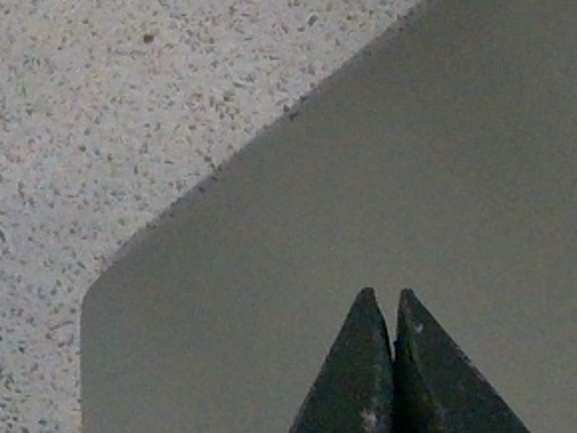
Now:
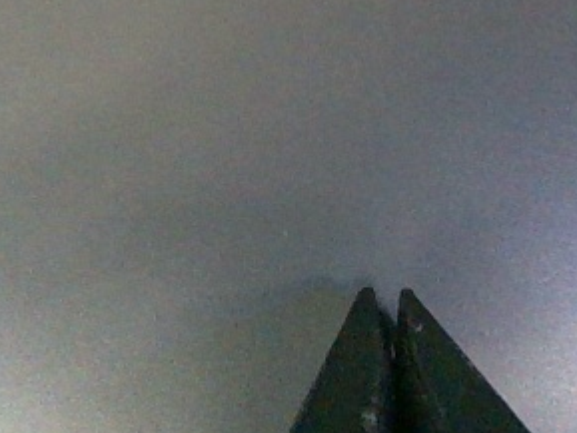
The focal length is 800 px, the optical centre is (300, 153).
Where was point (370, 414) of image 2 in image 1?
on the gripper
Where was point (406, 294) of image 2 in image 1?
on the gripper
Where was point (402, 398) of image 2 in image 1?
on the gripper
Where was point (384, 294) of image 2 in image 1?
on the gripper
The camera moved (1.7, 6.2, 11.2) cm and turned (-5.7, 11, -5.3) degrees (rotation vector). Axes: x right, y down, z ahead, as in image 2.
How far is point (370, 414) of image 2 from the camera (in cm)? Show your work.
Same point in image 1: it moves with the camera, so can't triangulate
Depth by eye ≈ 7.4 cm
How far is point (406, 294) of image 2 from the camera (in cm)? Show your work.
Same point in image 1: it moves with the camera, so can't triangulate
Depth by eye ≈ 9.2 cm
